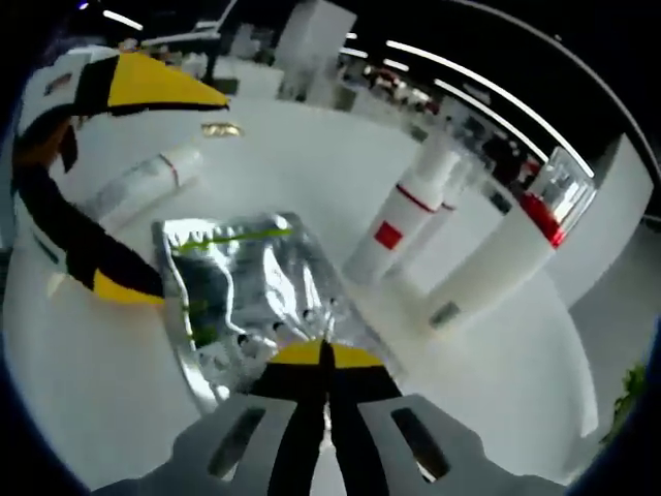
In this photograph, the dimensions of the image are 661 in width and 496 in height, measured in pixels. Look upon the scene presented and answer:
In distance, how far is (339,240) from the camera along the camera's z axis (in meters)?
0.202

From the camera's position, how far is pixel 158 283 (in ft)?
0.361

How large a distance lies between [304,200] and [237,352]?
0.534 ft

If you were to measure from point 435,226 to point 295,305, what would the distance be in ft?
0.377

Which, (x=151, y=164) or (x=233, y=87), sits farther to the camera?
(x=233, y=87)

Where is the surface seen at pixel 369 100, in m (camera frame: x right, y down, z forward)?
(0.529, -1.873, 2.330)

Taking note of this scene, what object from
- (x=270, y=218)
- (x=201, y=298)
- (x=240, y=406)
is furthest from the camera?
(x=270, y=218)

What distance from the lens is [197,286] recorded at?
4.82 inches

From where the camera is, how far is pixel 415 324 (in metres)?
0.165

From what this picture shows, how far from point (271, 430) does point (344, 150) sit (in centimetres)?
40.8

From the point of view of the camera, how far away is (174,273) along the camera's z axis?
121mm

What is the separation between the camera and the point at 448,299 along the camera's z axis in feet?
0.442

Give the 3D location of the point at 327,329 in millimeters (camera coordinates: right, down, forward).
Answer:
(0, 54, 138)

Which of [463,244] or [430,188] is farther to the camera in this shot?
[463,244]

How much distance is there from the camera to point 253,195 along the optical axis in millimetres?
202

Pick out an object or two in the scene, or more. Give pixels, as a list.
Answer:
- white square pillar [315,36]

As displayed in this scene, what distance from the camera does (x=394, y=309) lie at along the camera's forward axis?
0.169 m

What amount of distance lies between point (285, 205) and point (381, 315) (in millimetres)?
134
